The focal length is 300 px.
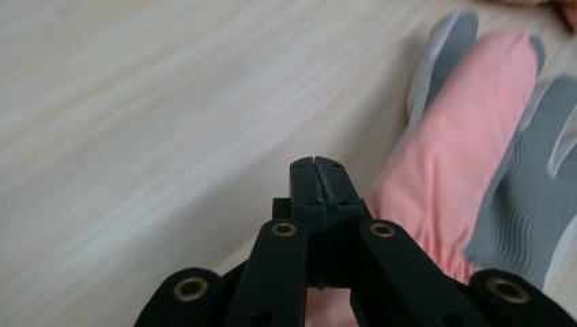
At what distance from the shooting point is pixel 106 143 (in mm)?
140

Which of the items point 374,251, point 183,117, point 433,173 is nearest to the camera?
point 374,251

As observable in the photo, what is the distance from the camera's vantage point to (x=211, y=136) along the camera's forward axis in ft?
0.49

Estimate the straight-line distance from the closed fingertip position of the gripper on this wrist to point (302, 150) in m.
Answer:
0.04

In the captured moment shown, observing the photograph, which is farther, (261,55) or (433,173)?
(261,55)

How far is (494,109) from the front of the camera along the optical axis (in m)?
0.15

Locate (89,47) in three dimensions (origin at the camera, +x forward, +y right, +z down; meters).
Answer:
(0.154, -0.104, -0.061)

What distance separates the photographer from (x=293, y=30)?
0.589ft

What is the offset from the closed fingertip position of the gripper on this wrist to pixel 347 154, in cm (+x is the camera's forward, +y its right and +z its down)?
(4.6, 2.2, -1.1)

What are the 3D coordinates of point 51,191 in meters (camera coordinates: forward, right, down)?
(0.130, -0.105, 0.013)

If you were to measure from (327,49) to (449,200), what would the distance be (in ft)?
0.36

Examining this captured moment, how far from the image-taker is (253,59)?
0.17 metres

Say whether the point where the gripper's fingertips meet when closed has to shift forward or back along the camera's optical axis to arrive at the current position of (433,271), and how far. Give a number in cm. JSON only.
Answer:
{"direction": "back", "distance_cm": 5.4}

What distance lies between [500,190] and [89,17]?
9.86 inches

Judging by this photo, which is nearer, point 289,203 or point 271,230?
point 271,230

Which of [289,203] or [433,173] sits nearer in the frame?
[289,203]

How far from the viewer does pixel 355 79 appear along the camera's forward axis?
0.576 ft

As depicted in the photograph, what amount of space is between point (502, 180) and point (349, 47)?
121mm

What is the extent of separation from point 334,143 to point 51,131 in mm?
139

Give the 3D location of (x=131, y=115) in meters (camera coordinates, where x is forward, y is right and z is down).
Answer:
(0.147, -0.078, -0.024)

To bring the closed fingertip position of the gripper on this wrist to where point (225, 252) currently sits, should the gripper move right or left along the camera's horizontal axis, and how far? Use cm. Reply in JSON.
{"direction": "left", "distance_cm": 3.9}

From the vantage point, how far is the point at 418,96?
0.539 ft

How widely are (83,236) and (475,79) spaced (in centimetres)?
20.4

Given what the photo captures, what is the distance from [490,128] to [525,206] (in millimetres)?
56

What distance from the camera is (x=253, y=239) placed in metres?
0.14

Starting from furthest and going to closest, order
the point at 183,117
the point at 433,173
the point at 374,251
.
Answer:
the point at 183,117 → the point at 433,173 → the point at 374,251

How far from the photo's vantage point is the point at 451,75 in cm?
16.3
